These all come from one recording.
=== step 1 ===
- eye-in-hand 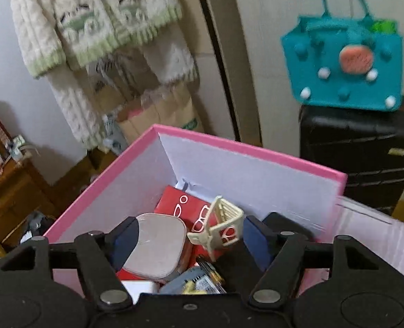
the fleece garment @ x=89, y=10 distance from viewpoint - 25 in.
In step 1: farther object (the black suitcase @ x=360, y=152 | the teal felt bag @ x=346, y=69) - The black suitcase.
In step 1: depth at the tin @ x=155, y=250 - 10 in.
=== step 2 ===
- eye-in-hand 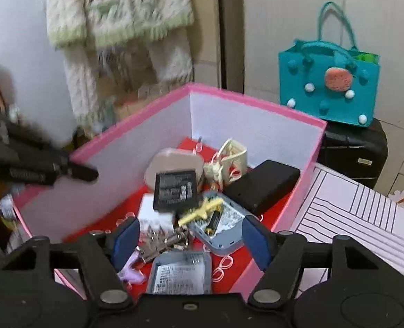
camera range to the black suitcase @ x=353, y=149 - 26 in.
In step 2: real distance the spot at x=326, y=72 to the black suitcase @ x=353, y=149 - 9 in.
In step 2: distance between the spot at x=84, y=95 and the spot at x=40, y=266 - 37 in.
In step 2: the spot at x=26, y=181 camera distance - 7 in.
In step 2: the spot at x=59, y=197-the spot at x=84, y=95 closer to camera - The spot at x=59, y=197.
